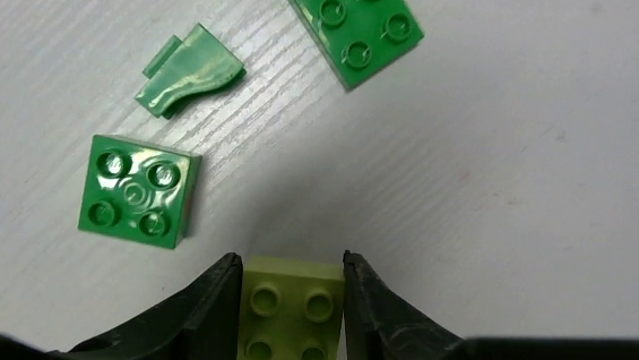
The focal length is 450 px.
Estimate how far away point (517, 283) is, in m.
0.178
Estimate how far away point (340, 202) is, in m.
0.167
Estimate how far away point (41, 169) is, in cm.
15.6
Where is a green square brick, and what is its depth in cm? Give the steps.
Pixel: (140, 186)
Opposite edges: (129, 239), (147, 144)
Span in pixels = sqrt((147 - 129)^2 + (239 - 144)^2) = 97 px
Real span ≈ 3.1 cm
Depth = focal length * real span / span in pixels = 450 * 3.1 / 97 = 14.4 cm
